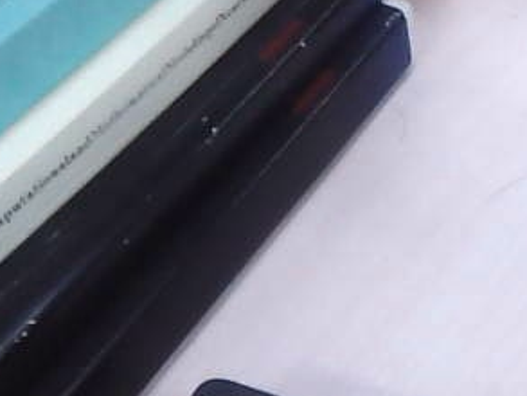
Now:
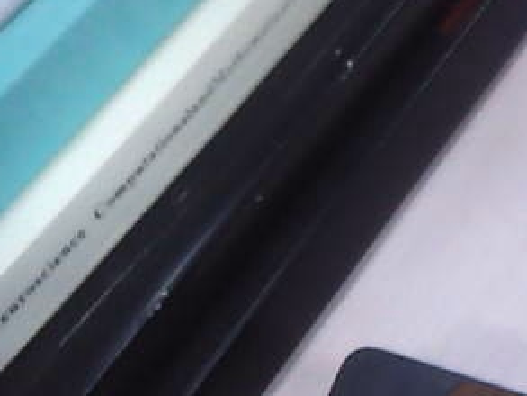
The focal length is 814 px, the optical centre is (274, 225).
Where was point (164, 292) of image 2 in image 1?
[31, 321]
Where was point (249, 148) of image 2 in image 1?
[120, 196]
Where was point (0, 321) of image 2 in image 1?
out of view
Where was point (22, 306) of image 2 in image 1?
out of view
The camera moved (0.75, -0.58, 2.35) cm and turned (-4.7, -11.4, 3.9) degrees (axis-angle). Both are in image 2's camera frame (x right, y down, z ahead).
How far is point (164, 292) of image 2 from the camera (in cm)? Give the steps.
In image 1: (31, 321)
Lens distortion: small
Corrected for the turn = (31, 321) rotated by (4.7, 11.4, -3.9) degrees = (205, 262)
Disparity in x = 205 − 164 = 41 px
Pixels from centre = 205 − 274 = -69 px
Depth = (focal length × move right − pixels from centre × move ahead) / disparity = (814 × 0.75 − (-69) × 2.35) / 41 = (610.5 − (-162.15)) / 41 = 772.65 / 41 = 18.8 cm
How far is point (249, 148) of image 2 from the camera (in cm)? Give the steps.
In image 1: (120, 196)
Lens distortion: small
Corrected for the turn = (120, 196) rotated by (4.7, 11.4, -3.9) degrees = (279, 135)
Disparity in x = 279 − 249 = 30 px
Pixels from centre = 279 − 274 = 5 px
Depth = (focal length × move right − pixels from centre × move ahead) / disparity = (814 × 0.75 − 5 × 2.35) / 30 = (610.5 − 11.75) / 30 = 598.75 / 30 = 20.0 cm
